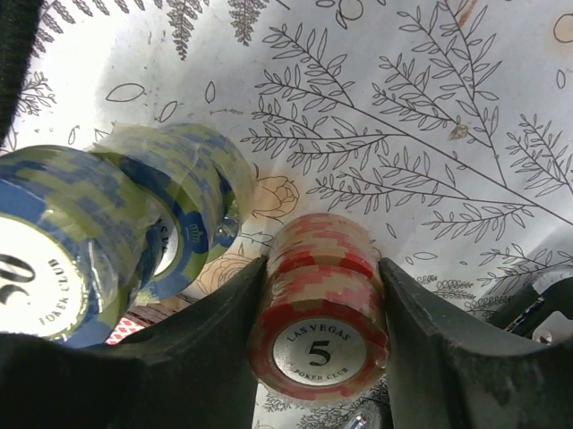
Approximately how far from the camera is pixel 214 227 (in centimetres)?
9.7

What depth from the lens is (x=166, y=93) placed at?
0.406 ft

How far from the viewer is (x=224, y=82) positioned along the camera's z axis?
0.121 m

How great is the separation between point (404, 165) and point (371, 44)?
4.1 centimetres

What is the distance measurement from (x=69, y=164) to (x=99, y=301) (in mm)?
27

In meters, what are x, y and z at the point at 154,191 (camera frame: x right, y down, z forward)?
(-0.028, -0.005, 0.087)

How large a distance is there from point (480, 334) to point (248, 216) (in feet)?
0.262

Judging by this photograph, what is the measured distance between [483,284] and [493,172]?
49 mm

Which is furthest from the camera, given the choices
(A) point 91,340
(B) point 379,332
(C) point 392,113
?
(C) point 392,113

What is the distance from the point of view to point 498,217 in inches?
5.37

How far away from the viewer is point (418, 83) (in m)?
0.117

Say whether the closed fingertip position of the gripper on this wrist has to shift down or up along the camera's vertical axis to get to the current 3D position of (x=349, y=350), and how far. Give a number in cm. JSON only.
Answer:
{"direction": "down", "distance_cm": 1.7}

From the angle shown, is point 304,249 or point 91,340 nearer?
point 91,340

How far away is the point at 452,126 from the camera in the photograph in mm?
122

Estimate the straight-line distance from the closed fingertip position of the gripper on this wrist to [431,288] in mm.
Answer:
47

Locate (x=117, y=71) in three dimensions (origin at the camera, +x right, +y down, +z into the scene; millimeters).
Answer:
(-50, -43, 122)

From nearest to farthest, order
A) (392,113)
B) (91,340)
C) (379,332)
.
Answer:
1. (91,340)
2. (379,332)
3. (392,113)

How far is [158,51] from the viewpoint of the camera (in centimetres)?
11.8

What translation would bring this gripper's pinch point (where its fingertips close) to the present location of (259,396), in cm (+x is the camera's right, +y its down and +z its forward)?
(-2.7, 6.8, 3.8)

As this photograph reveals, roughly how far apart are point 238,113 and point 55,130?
60 mm

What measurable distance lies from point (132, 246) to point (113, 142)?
0.028 meters

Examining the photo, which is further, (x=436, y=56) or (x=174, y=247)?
(x=436, y=56)

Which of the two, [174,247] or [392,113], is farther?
[392,113]

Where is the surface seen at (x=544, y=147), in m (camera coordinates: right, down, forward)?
(0.088, -0.023, 0.123)

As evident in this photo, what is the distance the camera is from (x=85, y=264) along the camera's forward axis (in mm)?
72

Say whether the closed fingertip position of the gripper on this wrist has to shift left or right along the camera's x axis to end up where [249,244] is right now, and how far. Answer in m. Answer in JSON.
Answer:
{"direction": "left", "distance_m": 0.027}

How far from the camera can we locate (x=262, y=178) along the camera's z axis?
0.135 metres
